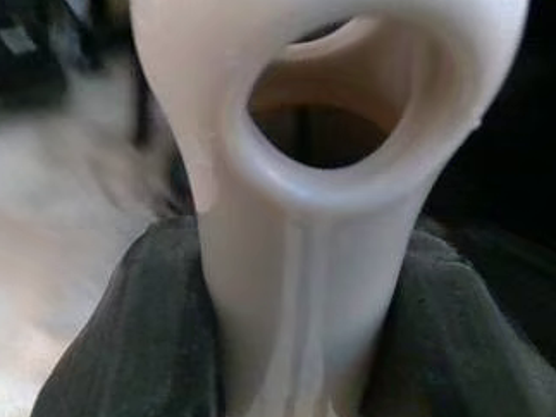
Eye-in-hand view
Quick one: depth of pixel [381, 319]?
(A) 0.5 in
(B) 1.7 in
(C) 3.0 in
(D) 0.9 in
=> C
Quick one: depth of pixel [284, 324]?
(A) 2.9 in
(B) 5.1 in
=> A
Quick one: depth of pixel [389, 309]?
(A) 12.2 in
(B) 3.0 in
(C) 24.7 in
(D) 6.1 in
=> B
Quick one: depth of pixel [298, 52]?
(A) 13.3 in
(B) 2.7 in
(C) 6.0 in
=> B
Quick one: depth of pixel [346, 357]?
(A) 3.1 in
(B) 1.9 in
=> A
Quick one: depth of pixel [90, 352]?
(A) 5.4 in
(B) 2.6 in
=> B
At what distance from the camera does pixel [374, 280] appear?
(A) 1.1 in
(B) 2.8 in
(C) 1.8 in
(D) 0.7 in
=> B
